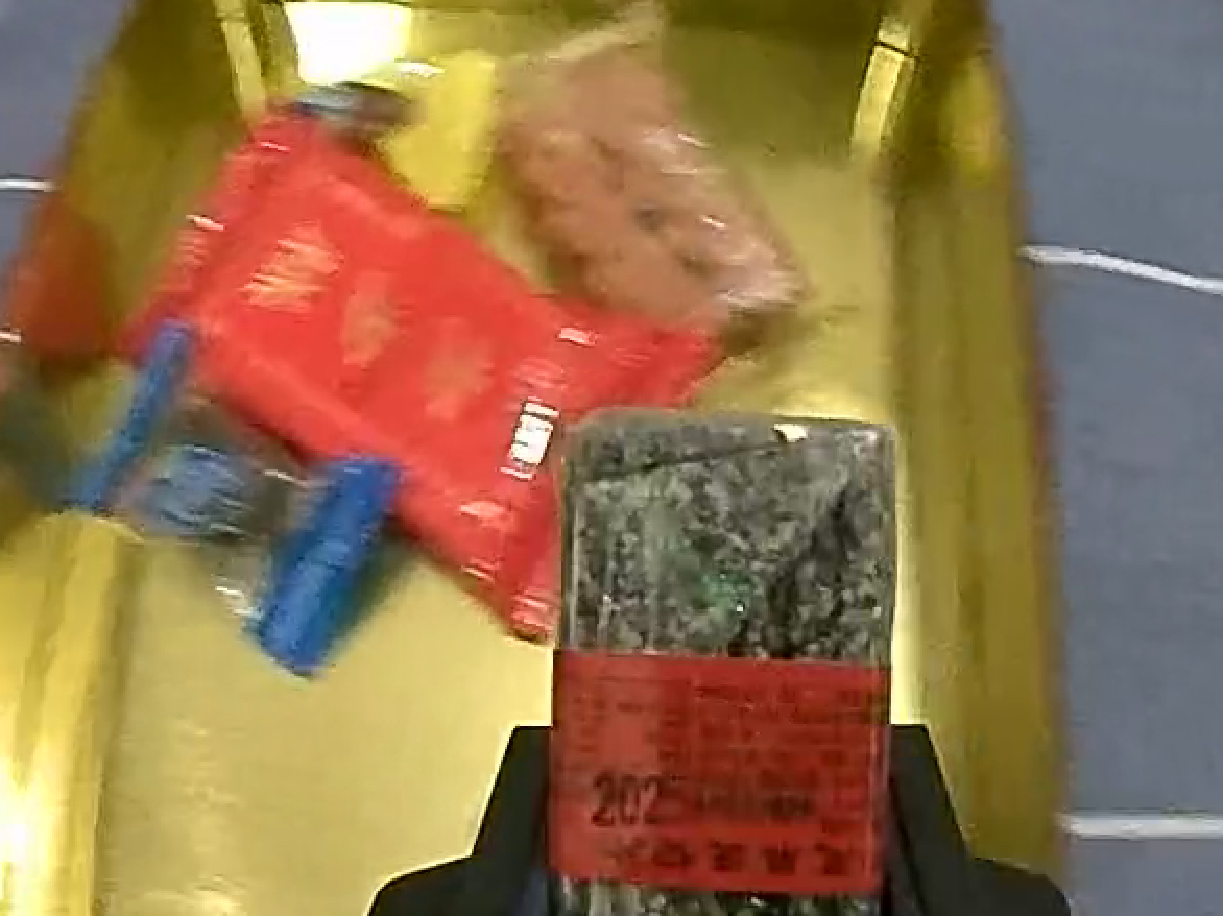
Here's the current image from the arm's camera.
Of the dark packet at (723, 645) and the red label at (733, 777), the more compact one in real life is the red label.
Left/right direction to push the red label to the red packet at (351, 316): left.
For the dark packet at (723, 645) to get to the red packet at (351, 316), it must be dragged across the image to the left.
